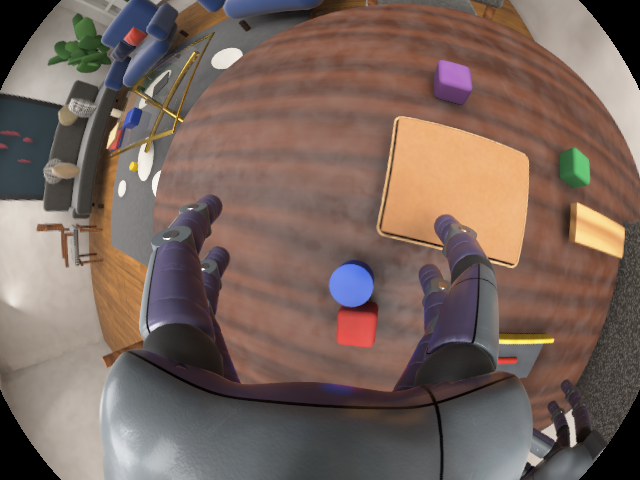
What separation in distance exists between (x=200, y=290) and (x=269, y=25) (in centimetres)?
210.1

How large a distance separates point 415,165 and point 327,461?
0.230 metres

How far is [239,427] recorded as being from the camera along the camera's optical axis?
20 millimetres

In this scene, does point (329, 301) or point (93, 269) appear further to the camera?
point (93, 269)

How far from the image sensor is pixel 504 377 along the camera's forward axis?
2.5cm

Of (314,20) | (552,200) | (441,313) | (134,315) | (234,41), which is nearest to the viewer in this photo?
(441,313)

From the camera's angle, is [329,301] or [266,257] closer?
[329,301]

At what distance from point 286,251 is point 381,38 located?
0.415 meters

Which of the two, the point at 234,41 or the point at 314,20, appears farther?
the point at 234,41

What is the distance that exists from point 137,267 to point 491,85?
270.2cm

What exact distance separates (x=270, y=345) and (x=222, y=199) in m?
0.270

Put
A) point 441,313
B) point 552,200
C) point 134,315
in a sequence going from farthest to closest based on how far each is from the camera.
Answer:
point 134,315, point 552,200, point 441,313

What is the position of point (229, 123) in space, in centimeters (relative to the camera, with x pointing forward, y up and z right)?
(33.7, 22.1, -17.2)

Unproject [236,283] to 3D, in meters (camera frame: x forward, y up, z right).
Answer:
(0.344, -0.075, -0.145)

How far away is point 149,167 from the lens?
1.485 meters

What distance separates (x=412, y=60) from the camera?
238 mm

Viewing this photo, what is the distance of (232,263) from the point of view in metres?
0.344

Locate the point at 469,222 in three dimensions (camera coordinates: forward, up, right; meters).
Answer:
(0.183, 0.018, 0.155)

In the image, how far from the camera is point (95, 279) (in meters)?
2.358

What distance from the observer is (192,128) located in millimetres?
369

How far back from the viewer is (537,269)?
20.1 centimetres

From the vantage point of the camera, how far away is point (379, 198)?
0.271m

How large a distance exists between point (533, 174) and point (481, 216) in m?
0.174
